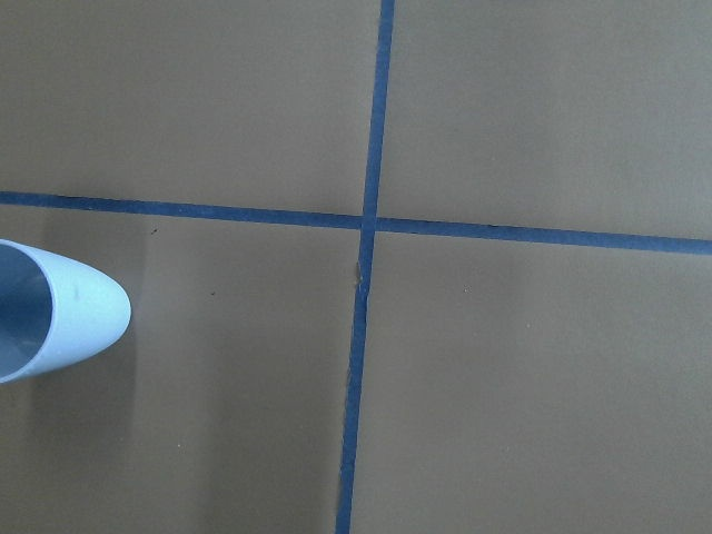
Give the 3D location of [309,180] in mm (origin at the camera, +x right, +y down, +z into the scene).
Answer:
(-35, -62, 377)

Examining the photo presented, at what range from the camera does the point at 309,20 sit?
15.21 inches

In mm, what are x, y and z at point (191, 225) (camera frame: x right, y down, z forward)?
(-123, -30, 381)

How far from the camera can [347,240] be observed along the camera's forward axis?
37.2cm

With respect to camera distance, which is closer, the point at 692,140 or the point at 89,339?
the point at 89,339

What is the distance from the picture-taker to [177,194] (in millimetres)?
383

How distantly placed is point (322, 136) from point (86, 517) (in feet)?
1.070

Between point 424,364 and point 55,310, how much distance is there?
23.1 centimetres

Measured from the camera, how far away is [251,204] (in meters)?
0.379

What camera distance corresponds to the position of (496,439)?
35.6 centimetres

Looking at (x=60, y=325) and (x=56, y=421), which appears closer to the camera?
(x=60, y=325)

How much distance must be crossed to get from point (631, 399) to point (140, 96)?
0.418 m

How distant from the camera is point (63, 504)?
0.373 meters

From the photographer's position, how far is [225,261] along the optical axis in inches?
14.86

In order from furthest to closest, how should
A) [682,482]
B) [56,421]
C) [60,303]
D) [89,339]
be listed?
[56,421] → [682,482] → [89,339] → [60,303]

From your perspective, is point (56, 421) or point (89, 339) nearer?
point (89, 339)

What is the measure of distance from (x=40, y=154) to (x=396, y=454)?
348mm

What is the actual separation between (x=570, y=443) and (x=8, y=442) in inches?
15.95

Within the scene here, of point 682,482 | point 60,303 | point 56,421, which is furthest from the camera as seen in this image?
point 56,421

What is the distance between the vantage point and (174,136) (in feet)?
1.269

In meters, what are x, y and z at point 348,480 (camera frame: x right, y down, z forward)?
(-0.006, 0.151, 0.361)

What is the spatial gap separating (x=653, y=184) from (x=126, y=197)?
1.255 feet

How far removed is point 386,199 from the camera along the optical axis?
1.223 ft
